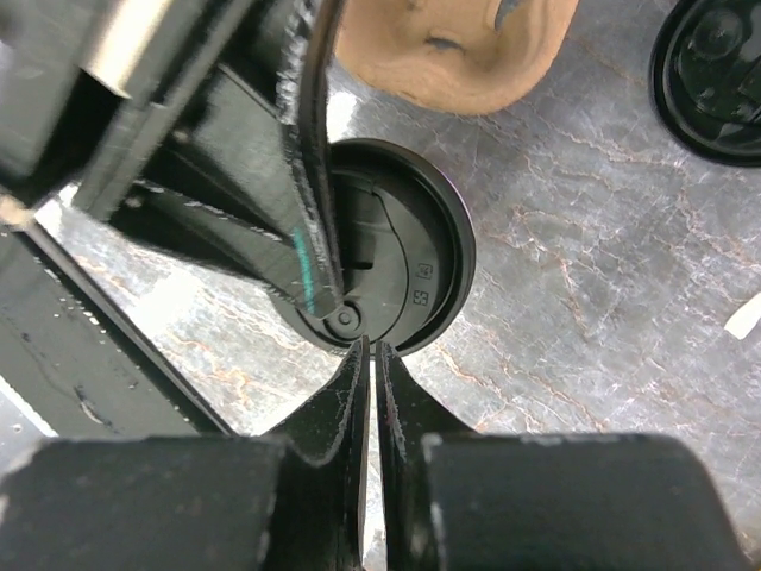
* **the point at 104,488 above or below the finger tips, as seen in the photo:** below
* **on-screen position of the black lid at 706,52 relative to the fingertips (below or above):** above
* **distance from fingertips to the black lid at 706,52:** 8.1 inches
